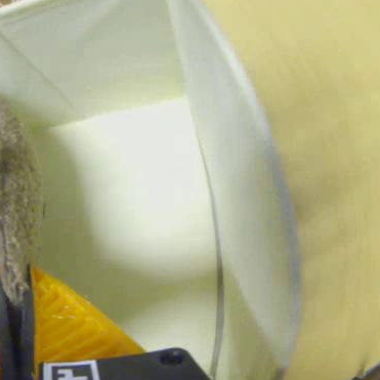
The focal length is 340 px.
viewer distance to point (107, 64): 19.5 cm
point (61, 176) distance to camera: 26.1 cm
point (66, 104) depth from viewpoint: 23.4 cm
estimated depth of point (232, 95): 12.8 cm
point (145, 338) depth estimate: 24.2 cm
